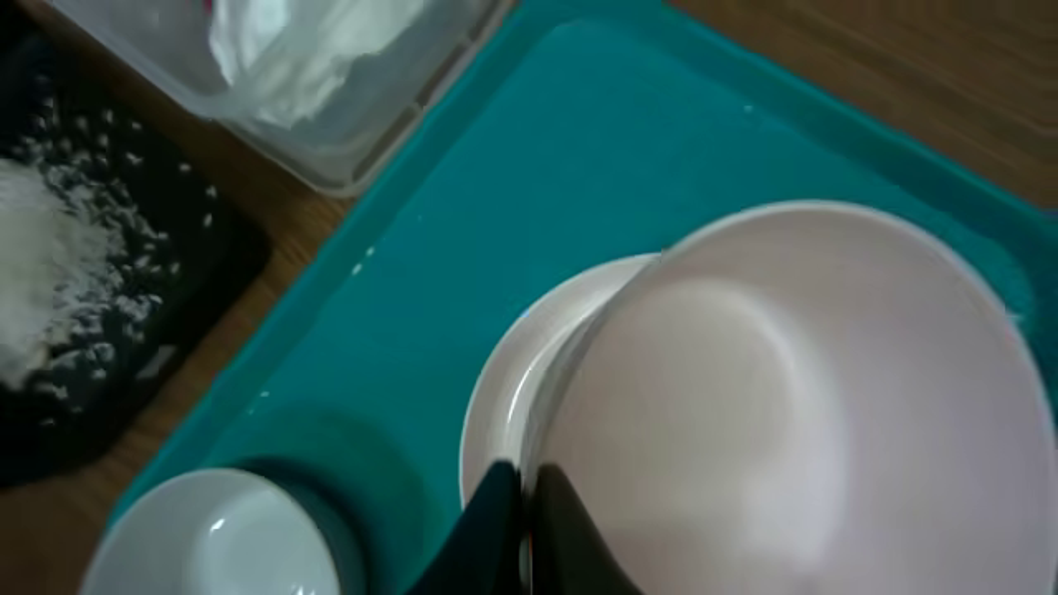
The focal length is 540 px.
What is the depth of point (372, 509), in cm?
26.3
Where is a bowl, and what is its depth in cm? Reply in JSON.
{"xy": [219, 534], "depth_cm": 26.6}
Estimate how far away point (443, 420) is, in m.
0.265
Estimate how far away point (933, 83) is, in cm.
26.1
